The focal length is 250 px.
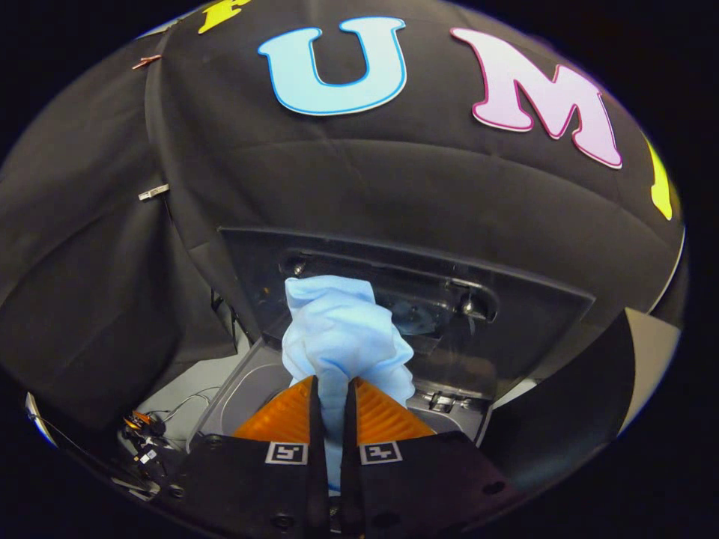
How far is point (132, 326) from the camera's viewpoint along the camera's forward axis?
60.7cm

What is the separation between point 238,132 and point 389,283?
0.572m

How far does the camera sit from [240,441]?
5.8cm

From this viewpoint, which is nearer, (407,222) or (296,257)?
(296,257)

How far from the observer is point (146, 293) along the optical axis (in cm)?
64.4

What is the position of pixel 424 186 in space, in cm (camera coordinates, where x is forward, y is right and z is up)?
(44.1, 12.8, 18.4)

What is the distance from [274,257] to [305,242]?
1.91 inches

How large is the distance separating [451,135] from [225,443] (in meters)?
0.506

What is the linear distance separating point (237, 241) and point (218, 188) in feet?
1.667

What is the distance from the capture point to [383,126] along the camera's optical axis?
38.4cm

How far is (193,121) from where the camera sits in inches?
17.61

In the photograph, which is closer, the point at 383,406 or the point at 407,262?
the point at 383,406

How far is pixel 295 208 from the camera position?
0.568 m

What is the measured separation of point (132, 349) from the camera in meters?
0.614

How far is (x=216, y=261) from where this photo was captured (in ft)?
2.584

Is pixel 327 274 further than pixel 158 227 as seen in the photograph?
No

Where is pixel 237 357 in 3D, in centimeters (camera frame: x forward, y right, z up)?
(102.1, -59.3, -49.3)
